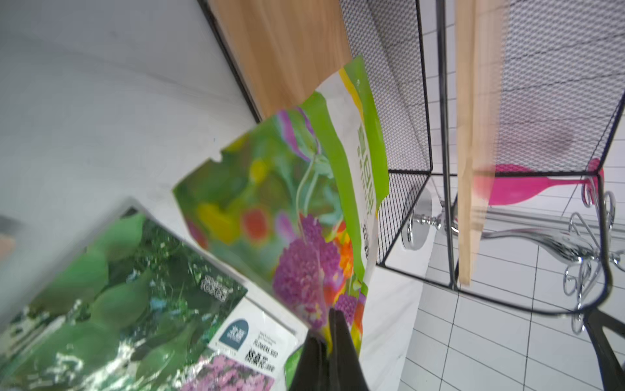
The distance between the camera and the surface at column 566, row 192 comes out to 59 centimeters.
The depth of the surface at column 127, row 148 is 17 centimeters.
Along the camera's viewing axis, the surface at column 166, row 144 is 18 centimeters out.
